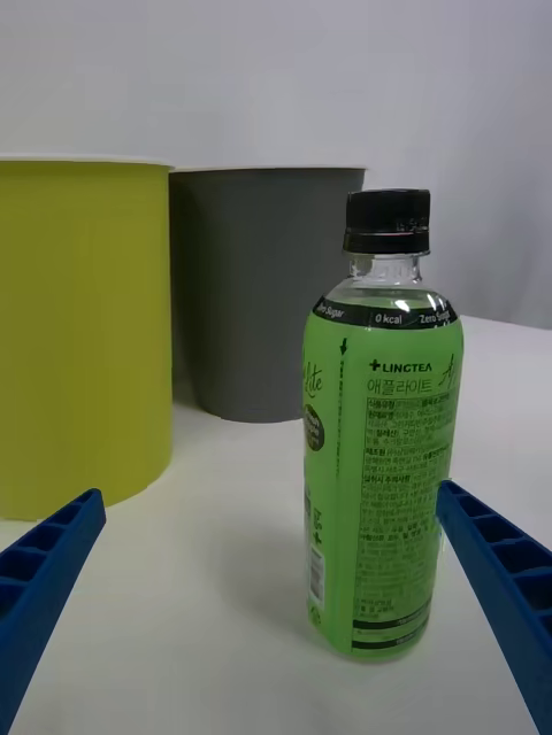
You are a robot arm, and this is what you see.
Which is farther away in this picture, the point at (461, 113) or the bottle seen at (384, 442)? Answer: The point at (461, 113).
is the camera less than 500 mm away from the point at (263, 275)
(Y/N) Answer: Y.
Is the point at (139, 86) in front of the point at (489, 57), as seen from the camera? (Y/N) Answer: Y.
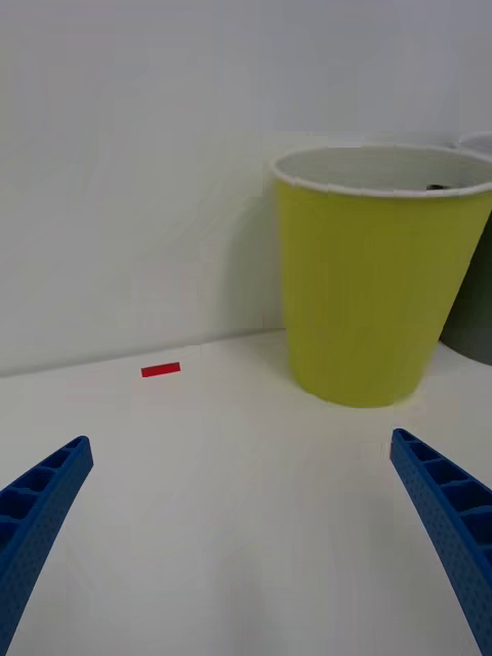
Which is farther away in this picture, the point at (227, 27) or the point at (99, 243)? Answer: The point at (99, 243).
is the camera less than 160 mm away from the light green bin seen at (378, 309)
(Y/N) Answer: N.
Is the point at (415, 429) in front of the point at (332, 211), as seen from the camera? (Y/N) Answer: N.
